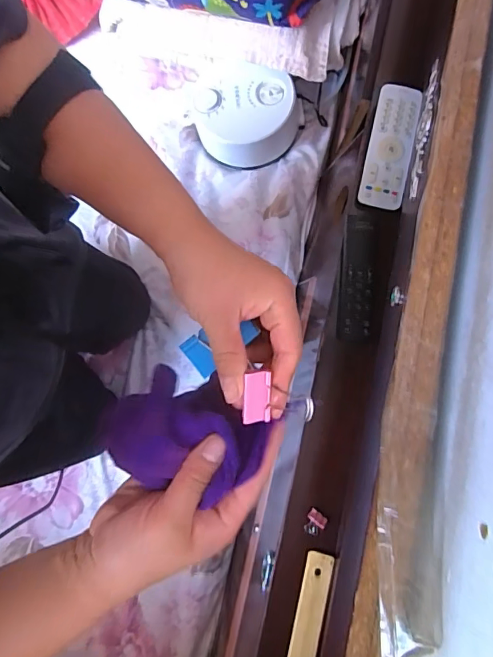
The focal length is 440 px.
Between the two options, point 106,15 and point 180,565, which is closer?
point 180,565

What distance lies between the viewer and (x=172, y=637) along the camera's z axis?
0.807 metres

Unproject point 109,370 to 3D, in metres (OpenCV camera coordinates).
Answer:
(-0.244, 0.063, 0.832)

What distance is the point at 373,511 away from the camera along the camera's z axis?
0.362 m

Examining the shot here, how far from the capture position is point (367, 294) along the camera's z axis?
0.513 m

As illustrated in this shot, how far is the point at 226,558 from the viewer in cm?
82.1

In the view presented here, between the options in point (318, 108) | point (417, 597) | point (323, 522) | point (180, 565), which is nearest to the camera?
point (180, 565)

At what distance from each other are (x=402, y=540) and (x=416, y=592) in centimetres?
3.2

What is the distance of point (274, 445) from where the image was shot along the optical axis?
30.9 cm

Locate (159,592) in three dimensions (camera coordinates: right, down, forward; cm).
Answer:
(-14.0, 42.9, 81.6)

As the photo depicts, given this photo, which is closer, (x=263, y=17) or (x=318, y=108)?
(x=263, y=17)

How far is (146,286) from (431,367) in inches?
23.24

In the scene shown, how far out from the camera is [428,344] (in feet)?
1.187

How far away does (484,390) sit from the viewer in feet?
1.045

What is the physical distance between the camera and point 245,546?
0.819 m

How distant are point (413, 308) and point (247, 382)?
0.169 metres

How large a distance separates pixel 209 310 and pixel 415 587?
255 millimetres

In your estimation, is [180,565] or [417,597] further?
[417,597]

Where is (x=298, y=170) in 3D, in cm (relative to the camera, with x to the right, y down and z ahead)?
(10.2, -30.7, 79.3)

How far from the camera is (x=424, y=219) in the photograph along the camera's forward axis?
37.2 cm

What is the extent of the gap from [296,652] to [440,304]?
1.296 ft

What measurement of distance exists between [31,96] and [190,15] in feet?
1.973

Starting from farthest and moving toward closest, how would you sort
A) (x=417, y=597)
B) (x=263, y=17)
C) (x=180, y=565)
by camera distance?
1. (x=263, y=17)
2. (x=417, y=597)
3. (x=180, y=565)
